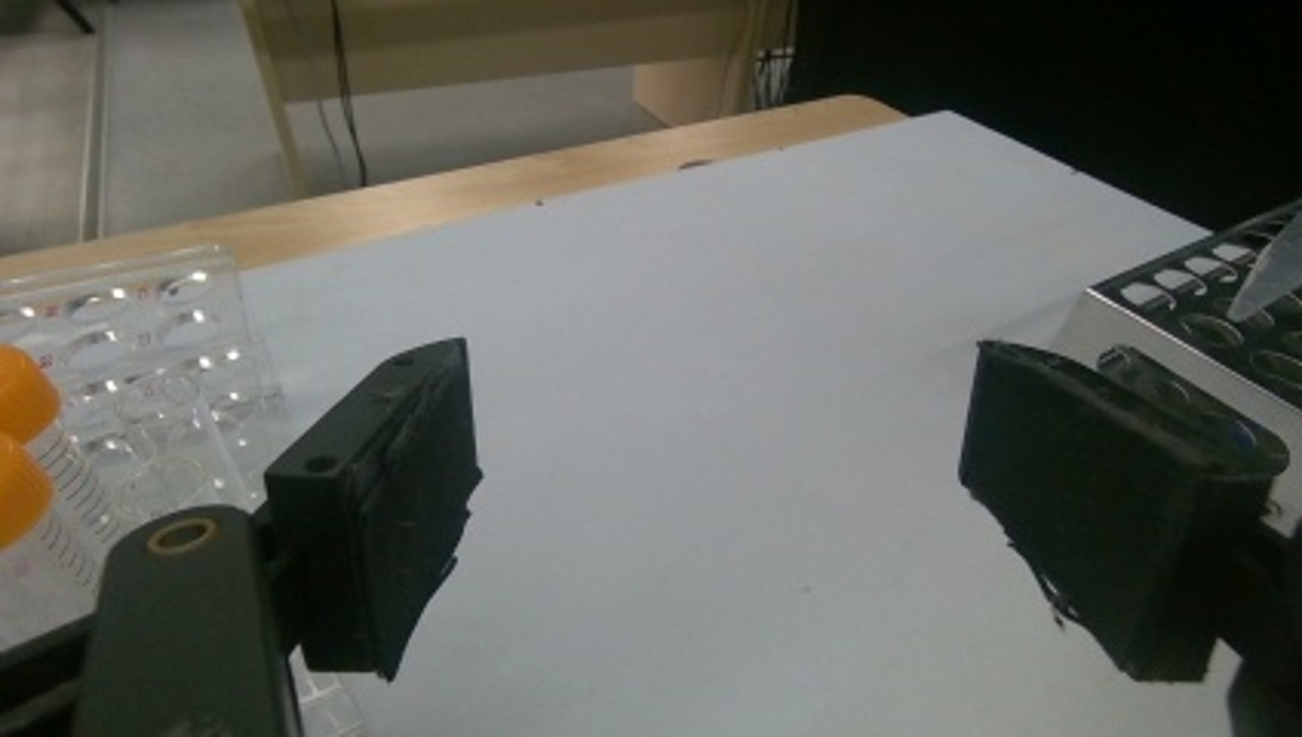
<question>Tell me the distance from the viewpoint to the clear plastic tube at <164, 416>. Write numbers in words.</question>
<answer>eighteen centimetres</answer>
